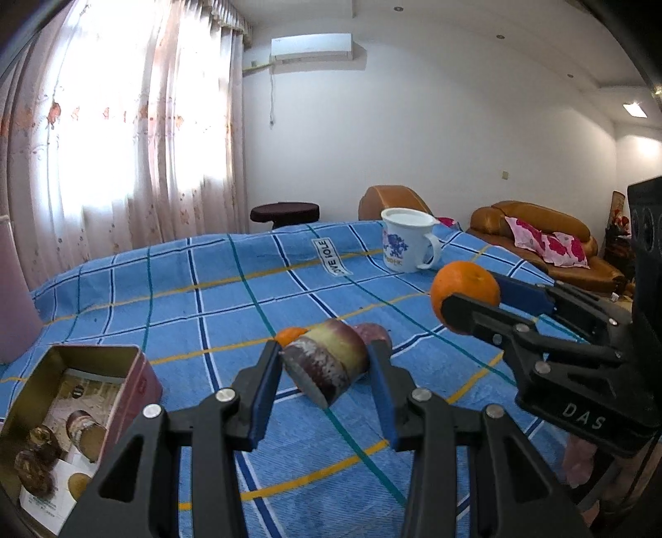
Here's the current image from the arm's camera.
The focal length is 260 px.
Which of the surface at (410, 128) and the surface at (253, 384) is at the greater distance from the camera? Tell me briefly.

The farther one is the surface at (410, 128).

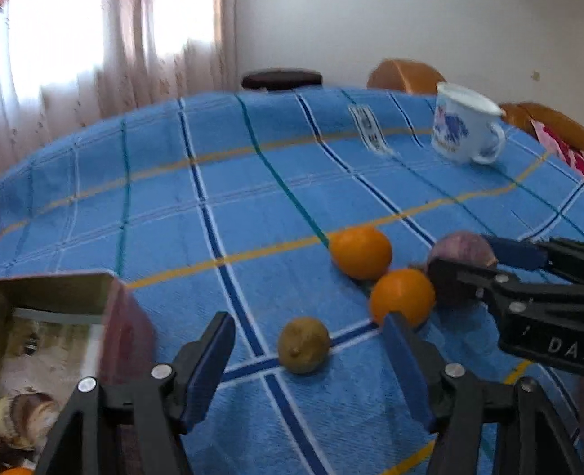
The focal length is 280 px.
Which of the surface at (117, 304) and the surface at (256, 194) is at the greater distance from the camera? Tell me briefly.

The farther one is the surface at (256, 194).

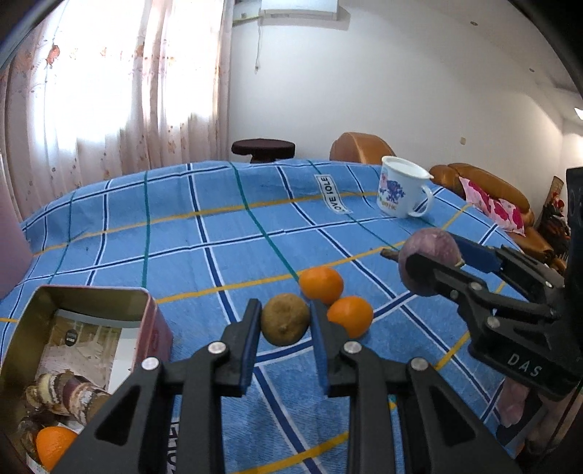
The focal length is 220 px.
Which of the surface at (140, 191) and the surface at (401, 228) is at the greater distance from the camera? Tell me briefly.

The farther one is the surface at (401, 228).

